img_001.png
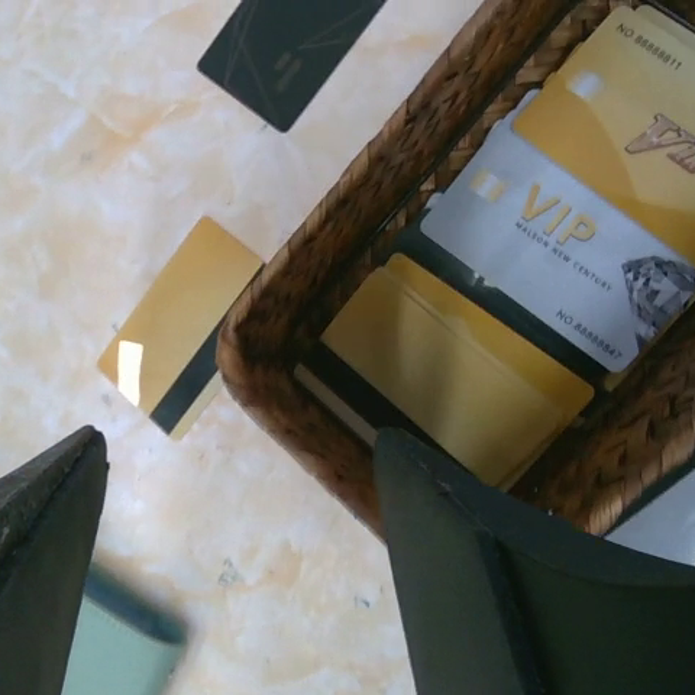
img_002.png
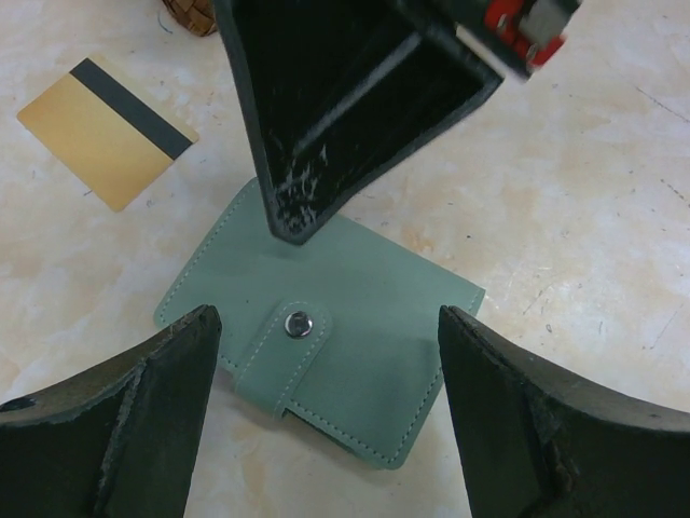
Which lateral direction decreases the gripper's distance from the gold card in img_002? Left
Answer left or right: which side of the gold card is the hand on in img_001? Right
